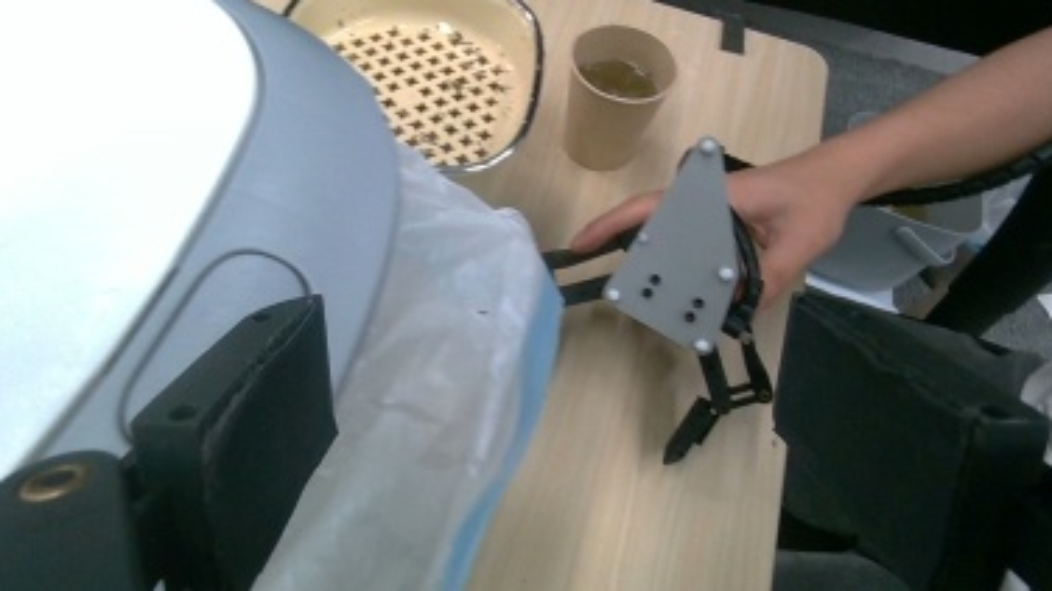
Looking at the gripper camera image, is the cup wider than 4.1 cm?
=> yes
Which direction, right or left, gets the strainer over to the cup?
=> right
